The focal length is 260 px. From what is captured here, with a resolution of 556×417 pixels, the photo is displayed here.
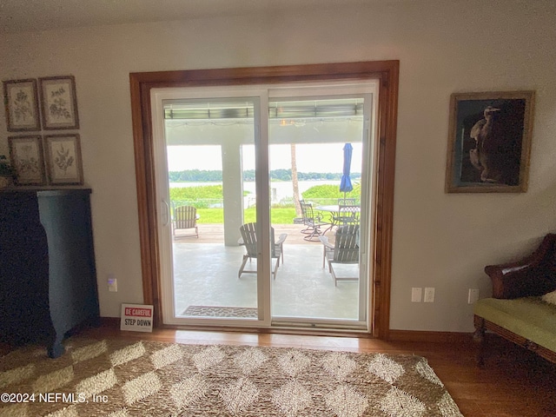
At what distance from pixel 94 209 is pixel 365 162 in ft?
7.51

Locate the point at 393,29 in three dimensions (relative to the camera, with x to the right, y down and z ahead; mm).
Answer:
(809, -1261, 1858)

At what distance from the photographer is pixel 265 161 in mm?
2143

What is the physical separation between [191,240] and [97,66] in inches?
62.2

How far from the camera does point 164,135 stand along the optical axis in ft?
7.26

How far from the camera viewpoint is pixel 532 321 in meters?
1.51

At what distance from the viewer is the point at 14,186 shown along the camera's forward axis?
2223 mm

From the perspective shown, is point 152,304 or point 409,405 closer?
point 409,405

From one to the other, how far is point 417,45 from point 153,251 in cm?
257

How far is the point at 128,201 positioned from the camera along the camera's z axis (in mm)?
2203

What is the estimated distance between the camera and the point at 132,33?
2.04 meters

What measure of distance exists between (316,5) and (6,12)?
2152mm

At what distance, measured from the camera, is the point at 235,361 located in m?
1.83

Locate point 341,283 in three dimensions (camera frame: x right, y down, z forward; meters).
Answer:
(0.58, 0.69, 2.42)

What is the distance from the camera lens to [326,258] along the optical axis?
94.1 inches

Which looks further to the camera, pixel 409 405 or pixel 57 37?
pixel 57 37

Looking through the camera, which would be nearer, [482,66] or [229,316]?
[482,66]

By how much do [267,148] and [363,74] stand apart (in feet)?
2.92

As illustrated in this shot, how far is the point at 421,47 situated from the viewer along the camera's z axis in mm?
1857

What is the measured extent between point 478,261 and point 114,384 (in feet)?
8.65

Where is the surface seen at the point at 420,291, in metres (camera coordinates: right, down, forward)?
(1.10, 0.64, 2.05)

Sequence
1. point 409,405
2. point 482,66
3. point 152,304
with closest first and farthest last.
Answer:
point 409,405 < point 482,66 < point 152,304

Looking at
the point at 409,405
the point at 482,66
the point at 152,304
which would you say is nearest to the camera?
the point at 409,405
